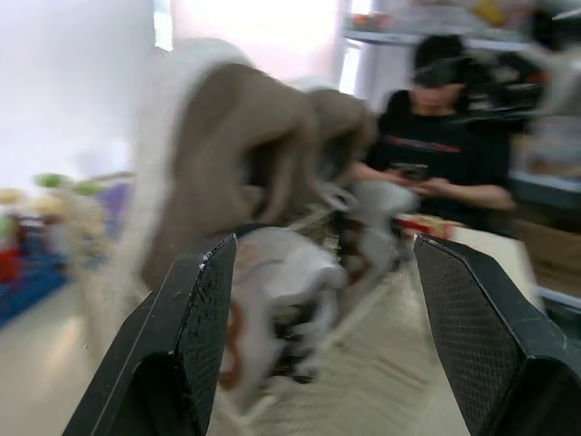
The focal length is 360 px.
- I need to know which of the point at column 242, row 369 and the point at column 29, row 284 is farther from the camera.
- The point at column 29, row 284.
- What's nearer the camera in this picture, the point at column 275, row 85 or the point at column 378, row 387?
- The point at column 275, row 85.
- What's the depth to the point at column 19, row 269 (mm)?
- 433mm.
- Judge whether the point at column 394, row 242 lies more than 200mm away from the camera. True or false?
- True.
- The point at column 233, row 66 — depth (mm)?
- 223mm.
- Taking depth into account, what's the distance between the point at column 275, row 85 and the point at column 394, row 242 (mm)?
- 168mm.
